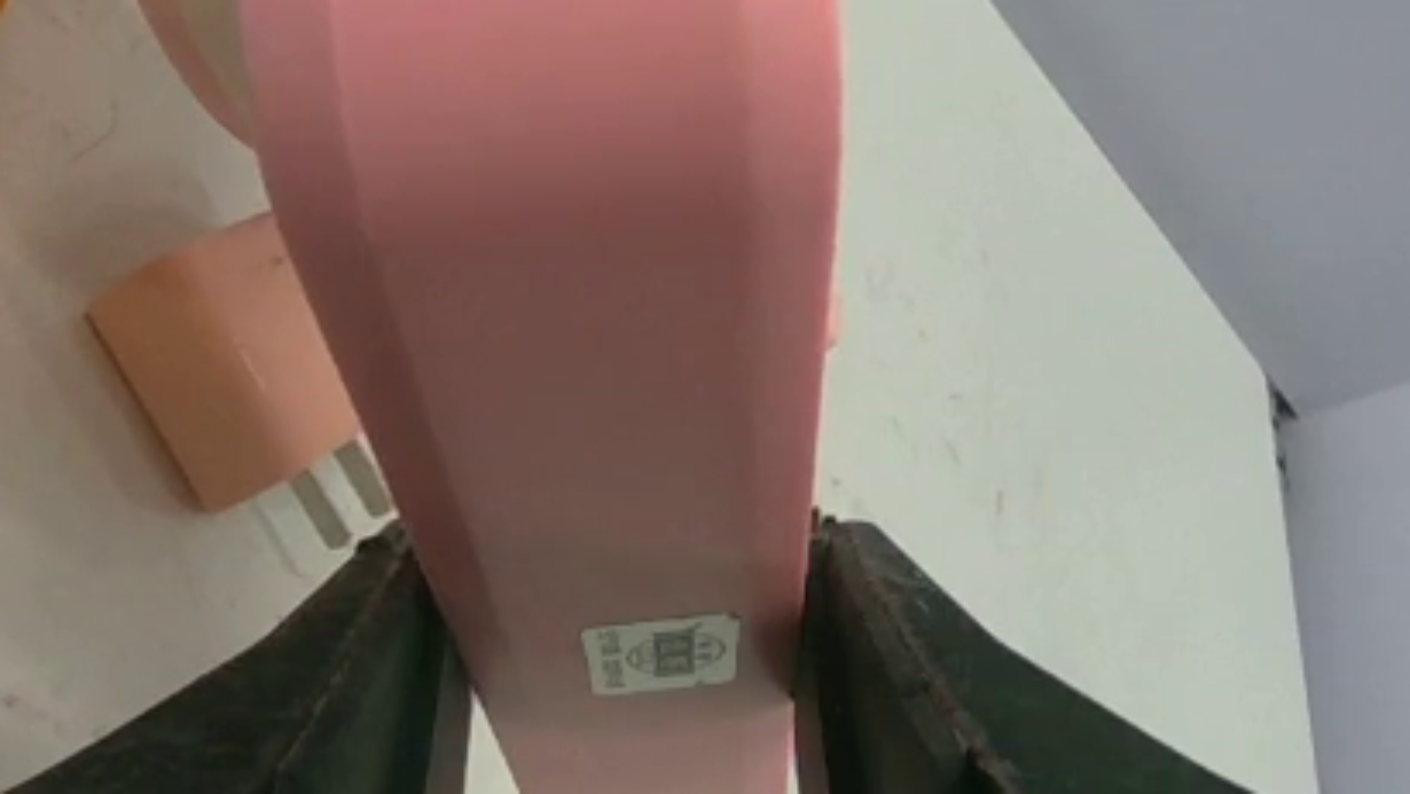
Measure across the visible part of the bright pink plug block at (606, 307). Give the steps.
Physical span ~ 2.8 cm
Edge pixels: (326, 323), (827, 295)
Apparent span = sqrt((827 - 326)**2 + (323 - 295)**2) = 502 px
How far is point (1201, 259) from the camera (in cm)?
81.0
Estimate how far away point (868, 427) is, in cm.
44.9
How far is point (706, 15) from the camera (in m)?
0.072
